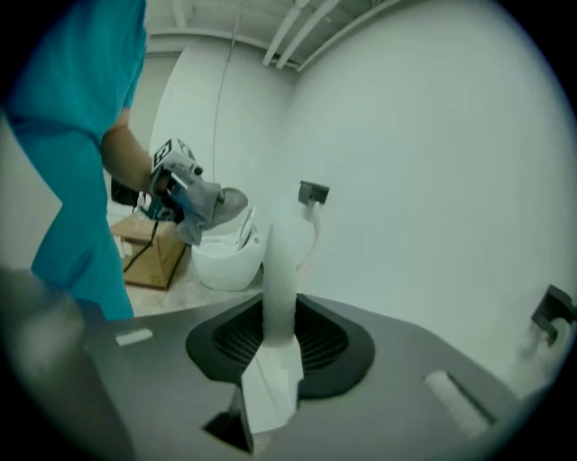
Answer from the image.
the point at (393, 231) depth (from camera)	43.2 cm
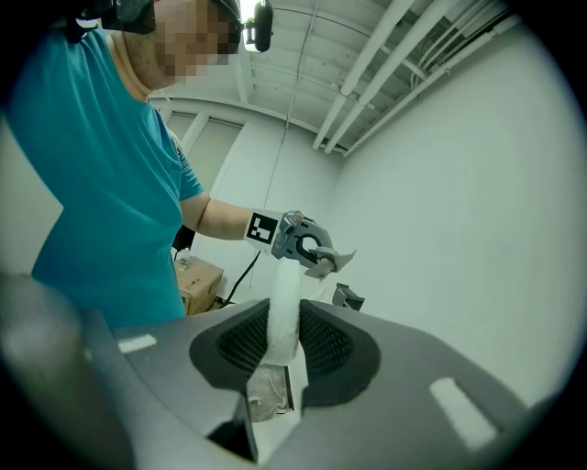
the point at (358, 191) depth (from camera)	121.4 cm
